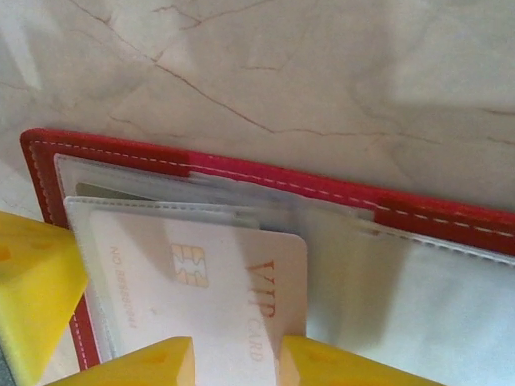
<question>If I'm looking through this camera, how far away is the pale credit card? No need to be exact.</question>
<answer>Looks like 9 cm.</answer>
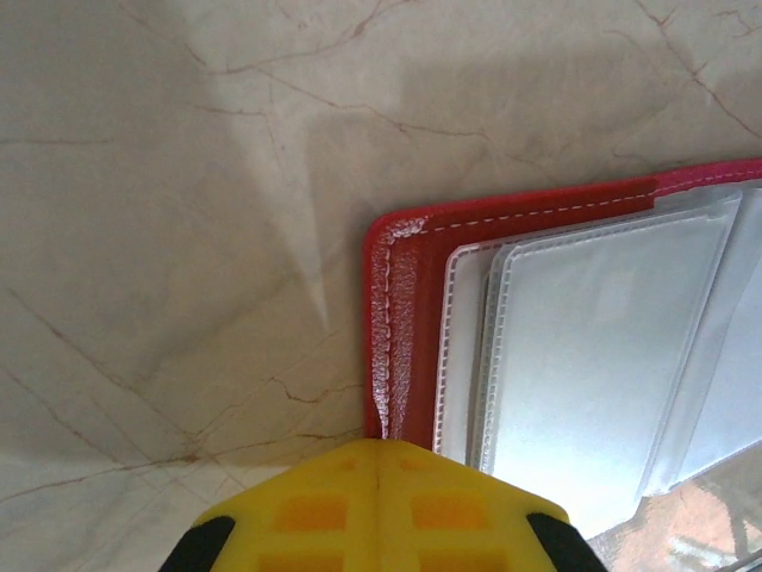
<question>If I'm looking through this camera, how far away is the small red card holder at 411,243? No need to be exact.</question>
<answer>Looks like 7 cm.</answer>
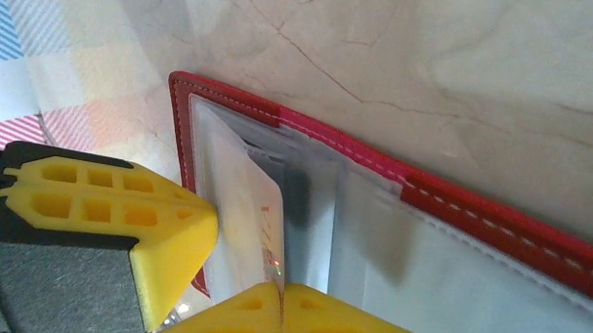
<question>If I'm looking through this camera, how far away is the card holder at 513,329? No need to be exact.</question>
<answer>Looks like 6 cm.</answer>
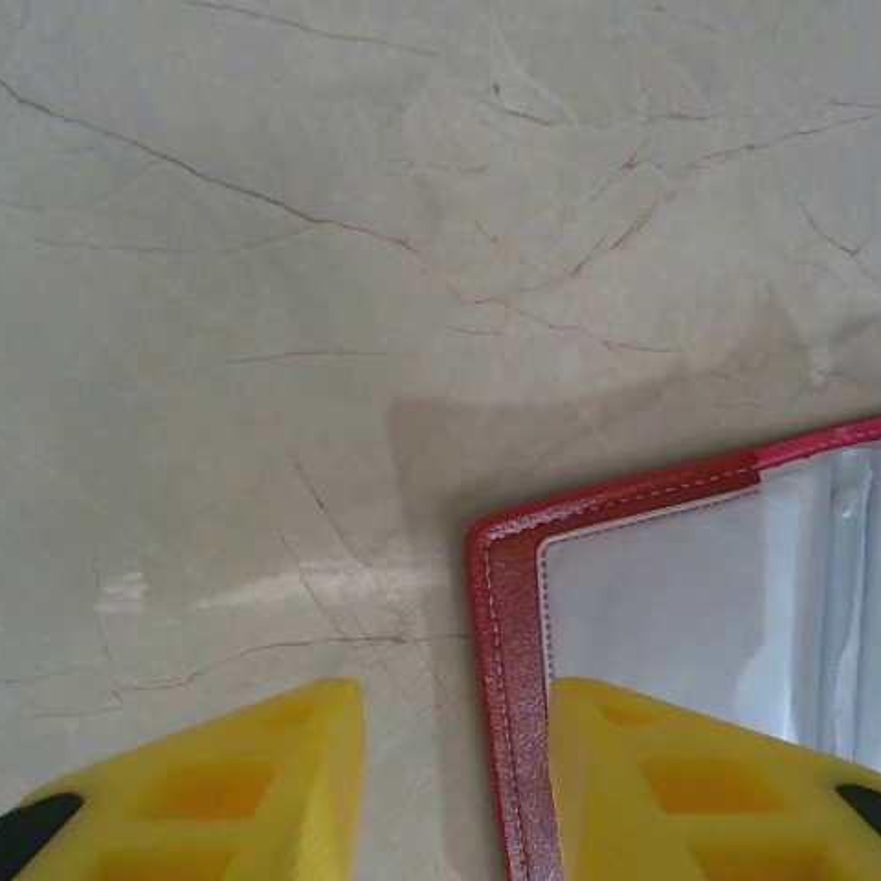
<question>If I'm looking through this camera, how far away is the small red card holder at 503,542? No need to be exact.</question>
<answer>Looks like 12 cm.</answer>
